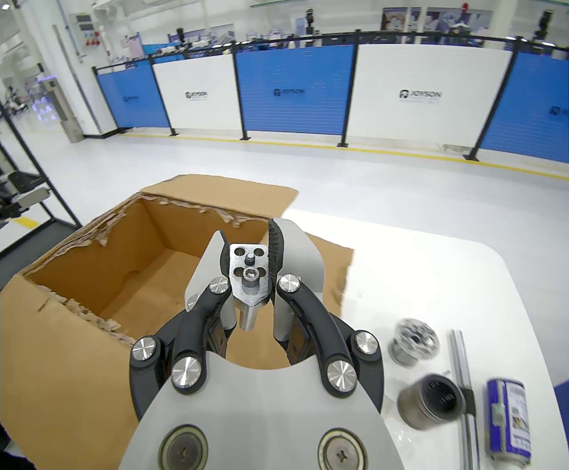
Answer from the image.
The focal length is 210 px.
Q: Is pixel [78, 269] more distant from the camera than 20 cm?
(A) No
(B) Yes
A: B
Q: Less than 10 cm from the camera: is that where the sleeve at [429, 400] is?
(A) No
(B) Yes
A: A
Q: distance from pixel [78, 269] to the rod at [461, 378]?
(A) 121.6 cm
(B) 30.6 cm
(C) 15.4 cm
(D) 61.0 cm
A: D
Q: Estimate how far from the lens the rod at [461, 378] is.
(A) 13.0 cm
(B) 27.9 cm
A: B
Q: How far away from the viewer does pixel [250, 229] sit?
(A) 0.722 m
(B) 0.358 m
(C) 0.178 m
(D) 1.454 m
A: B
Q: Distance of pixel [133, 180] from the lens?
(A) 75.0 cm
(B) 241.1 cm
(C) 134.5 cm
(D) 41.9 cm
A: B
